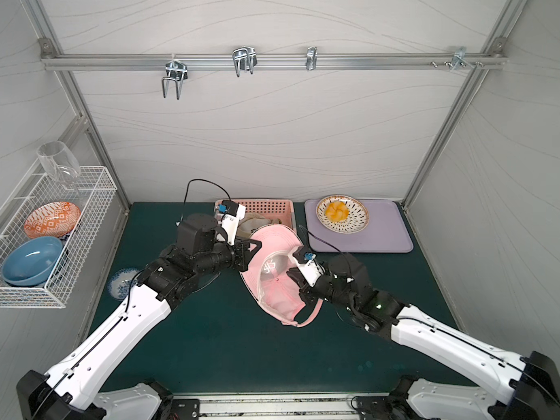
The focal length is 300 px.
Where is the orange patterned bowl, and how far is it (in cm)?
(64, 216), 73.2 cm
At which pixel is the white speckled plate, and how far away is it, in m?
(357, 220), 1.164 m
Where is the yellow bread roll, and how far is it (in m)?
(337, 211), 1.166 m
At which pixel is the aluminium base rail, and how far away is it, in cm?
(228, 416), 76.0 cm
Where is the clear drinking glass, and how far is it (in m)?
(68, 170), 0.698 m
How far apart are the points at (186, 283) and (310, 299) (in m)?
0.31
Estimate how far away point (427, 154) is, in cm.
108.8
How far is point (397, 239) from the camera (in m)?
1.12
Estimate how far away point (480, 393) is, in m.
0.52
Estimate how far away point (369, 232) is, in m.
1.12
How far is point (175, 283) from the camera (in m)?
0.49
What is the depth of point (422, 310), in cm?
54.4
